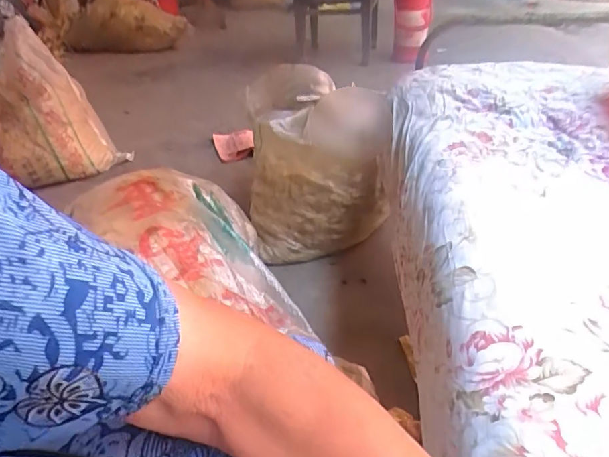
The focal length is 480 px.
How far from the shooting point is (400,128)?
95.9 cm

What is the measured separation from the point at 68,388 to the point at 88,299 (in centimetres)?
3.7

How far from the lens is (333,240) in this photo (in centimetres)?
105.1

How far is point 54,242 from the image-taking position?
0.184 m

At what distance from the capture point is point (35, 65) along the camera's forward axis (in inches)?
49.07

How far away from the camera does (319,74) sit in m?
1.096

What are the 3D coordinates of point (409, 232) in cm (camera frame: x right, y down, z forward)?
(15.5, 0.5, 71.1)

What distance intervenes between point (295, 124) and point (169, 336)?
2.865ft

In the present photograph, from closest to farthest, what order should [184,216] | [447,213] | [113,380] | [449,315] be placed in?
[113,380]
[449,315]
[447,213]
[184,216]

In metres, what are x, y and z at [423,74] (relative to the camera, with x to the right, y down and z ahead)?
(0.239, -0.309, 0.971)

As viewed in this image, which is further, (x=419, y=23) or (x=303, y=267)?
(x=419, y=23)

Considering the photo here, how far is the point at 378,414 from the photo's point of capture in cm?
24.1

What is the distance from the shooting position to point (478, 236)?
55.0 cm

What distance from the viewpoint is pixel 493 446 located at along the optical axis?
1.189ft

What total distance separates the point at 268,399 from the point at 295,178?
79.0cm

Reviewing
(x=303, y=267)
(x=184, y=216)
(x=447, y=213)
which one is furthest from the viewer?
(x=303, y=267)

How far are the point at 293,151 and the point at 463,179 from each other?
437 mm

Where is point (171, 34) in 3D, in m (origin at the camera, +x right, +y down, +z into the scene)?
(-0.567, -0.825, 2.076)

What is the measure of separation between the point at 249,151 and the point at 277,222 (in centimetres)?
45.4

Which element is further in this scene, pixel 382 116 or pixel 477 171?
pixel 382 116

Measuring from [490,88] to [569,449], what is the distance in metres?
0.716

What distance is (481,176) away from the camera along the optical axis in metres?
0.673

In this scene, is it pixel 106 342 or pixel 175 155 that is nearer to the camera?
pixel 106 342
